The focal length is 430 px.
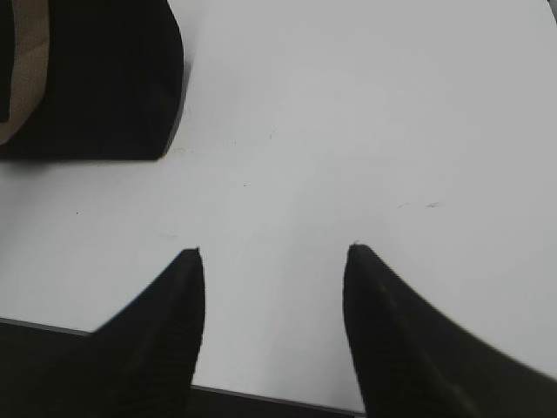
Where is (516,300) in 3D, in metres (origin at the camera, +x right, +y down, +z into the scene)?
(0.181, 0.082, 0.331)

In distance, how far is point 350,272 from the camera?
0.112 meters

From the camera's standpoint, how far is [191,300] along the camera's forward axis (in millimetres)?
101

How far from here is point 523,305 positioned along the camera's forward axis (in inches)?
12.93

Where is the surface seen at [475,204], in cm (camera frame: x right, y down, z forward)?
(17.2, 1.0, 37.9)

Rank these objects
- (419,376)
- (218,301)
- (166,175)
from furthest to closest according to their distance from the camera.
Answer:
1. (166,175)
2. (218,301)
3. (419,376)

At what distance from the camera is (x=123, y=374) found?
65 millimetres

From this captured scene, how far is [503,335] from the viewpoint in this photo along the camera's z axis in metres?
0.316

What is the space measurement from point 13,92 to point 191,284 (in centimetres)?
34.8

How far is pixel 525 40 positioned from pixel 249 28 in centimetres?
32.5

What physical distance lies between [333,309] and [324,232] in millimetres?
67

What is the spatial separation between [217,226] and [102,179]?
0.122 m

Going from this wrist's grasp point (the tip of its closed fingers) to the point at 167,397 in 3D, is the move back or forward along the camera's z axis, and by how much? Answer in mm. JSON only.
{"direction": "back", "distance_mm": 38}

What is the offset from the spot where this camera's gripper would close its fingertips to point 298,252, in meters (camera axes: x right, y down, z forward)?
(0.017, 0.024, 0.233)

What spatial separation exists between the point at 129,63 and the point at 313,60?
0.696 ft

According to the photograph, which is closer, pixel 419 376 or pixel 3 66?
pixel 419 376

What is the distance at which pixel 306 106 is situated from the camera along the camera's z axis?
0.449 m

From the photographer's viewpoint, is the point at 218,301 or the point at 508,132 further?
the point at 508,132

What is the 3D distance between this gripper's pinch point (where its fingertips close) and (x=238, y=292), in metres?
0.223

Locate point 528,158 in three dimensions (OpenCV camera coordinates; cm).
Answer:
(23.5, -3.3, 40.8)

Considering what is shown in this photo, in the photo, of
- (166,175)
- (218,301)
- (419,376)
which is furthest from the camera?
(166,175)

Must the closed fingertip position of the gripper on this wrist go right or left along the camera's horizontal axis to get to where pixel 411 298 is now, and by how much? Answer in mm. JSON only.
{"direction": "right", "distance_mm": 29}

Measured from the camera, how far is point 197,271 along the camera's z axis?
106 mm

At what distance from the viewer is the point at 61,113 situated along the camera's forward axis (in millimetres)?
386

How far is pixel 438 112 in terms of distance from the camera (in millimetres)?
441

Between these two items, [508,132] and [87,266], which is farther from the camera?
[508,132]

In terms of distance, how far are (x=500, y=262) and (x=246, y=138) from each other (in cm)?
25.1
